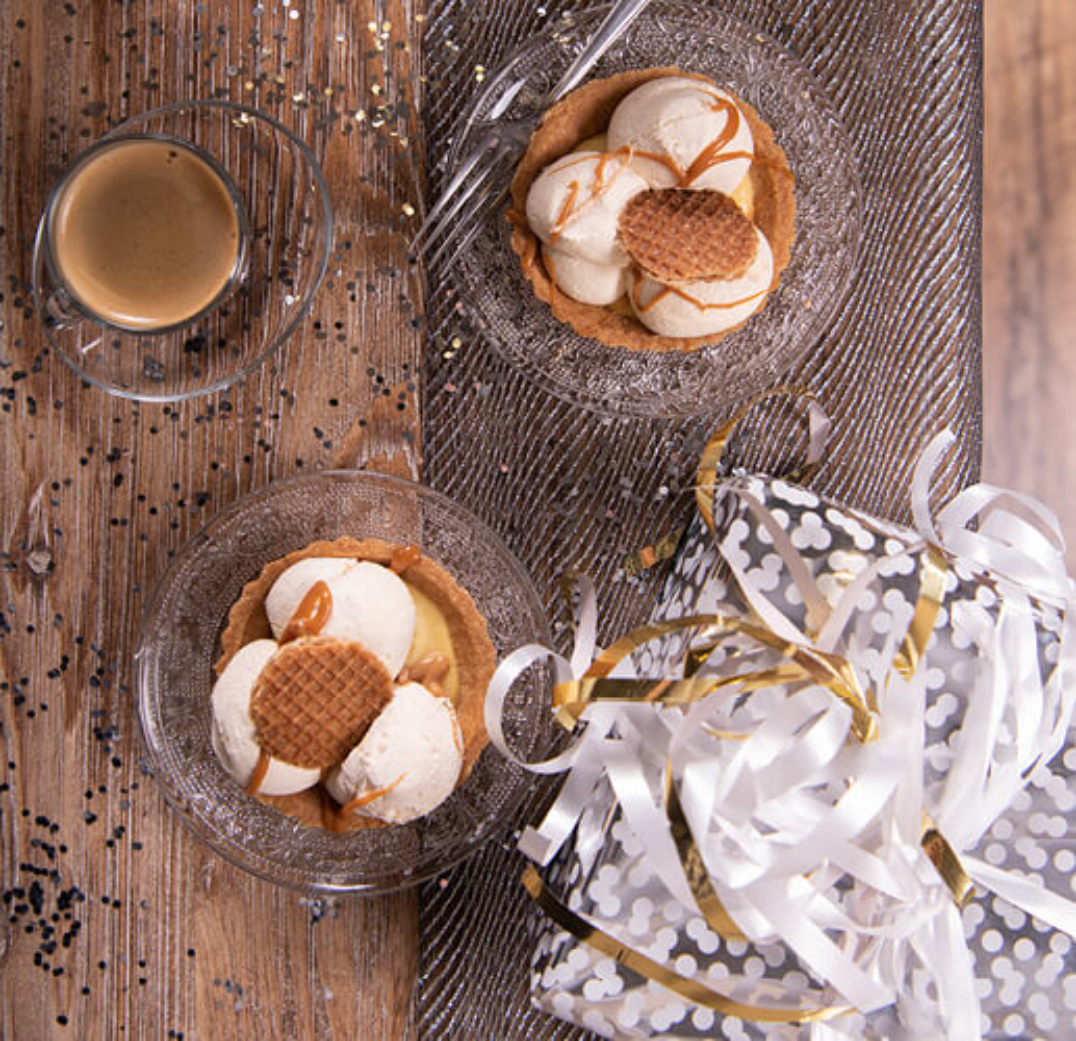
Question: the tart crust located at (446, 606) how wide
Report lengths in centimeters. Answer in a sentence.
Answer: The span of the tart crust located at (446, 606) from edge to edge is 10.2 cm.

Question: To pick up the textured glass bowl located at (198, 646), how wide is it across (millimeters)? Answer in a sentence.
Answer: To fit around the textured glass bowl located at (198, 646), the fingers should spread 151 mm.

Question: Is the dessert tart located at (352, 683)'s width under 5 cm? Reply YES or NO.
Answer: NO

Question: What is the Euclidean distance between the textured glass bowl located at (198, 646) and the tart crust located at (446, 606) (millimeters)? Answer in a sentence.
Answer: The distance separating the textured glass bowl located at (198, 646) and the tart crust located at (446, 606) is roughly 91 mm.

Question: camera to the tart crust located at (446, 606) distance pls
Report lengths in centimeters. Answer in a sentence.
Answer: In this image, the depth of the tart crust located at (446, 606) is roughly 60.0 cm.

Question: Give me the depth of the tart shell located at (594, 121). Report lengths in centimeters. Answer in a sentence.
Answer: The z-distance from the camera to the tart shell located at (594, 121) is 59.5 cm.

